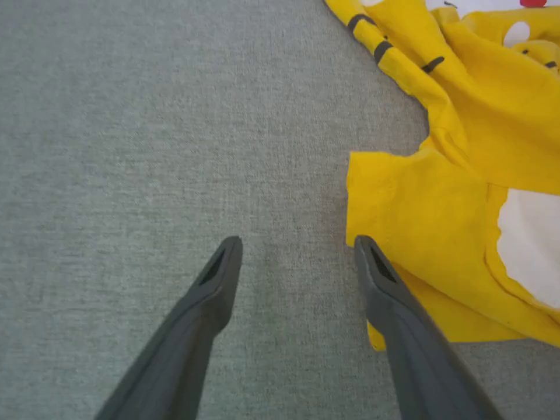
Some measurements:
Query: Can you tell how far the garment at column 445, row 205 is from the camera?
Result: 126mm
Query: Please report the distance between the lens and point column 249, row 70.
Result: 178mm
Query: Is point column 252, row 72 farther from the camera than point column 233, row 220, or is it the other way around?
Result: point column 252, row 72
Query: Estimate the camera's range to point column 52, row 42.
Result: 183mm
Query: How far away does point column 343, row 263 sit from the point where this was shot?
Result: 143mm
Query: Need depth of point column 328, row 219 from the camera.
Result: 148mm
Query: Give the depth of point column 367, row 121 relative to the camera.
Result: 168mm
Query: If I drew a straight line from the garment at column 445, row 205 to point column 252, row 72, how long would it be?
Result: 134mm
